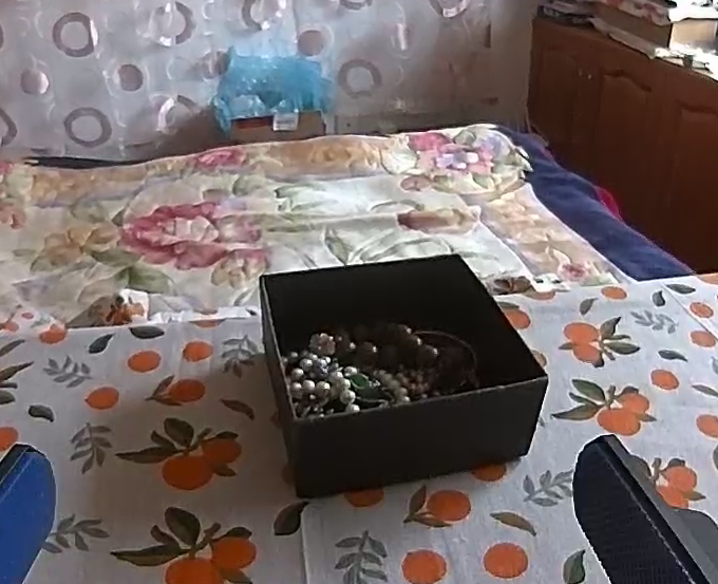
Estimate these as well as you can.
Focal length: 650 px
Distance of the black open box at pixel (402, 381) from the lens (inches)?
14.2in
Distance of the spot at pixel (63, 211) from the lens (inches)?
48.3in
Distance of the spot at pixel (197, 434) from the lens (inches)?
13.6in
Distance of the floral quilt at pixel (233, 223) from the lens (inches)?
47.2in
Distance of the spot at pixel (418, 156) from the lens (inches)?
57.8in
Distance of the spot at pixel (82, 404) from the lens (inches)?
14.1in
